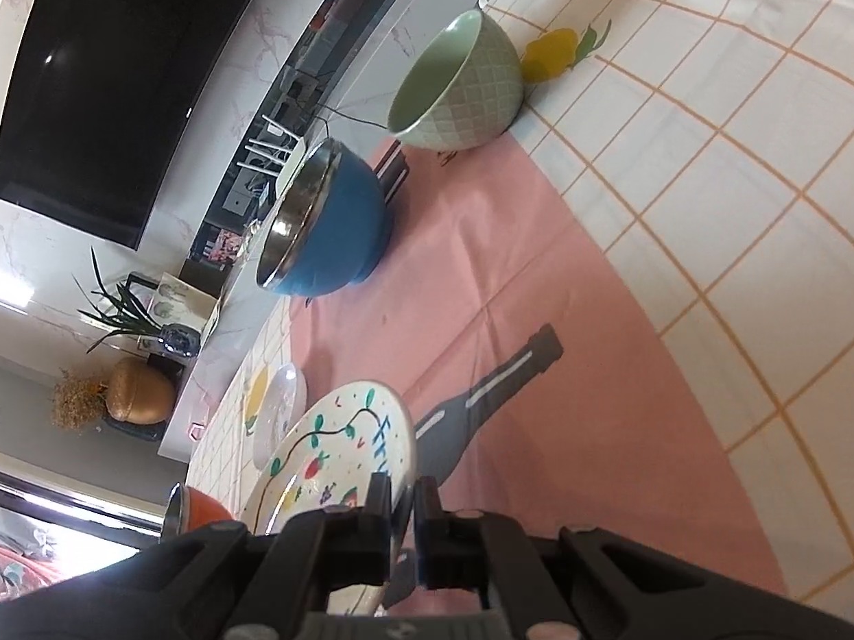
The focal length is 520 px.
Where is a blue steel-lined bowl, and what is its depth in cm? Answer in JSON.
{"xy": [324, 227], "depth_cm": 32.0}
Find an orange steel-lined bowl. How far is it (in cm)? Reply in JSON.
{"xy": [196, 509], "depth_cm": 38.6}
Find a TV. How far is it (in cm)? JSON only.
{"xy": [117, 62], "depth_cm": 117.1}
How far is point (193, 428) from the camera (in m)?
2.000
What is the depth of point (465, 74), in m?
0.230
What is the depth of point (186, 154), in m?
1.546
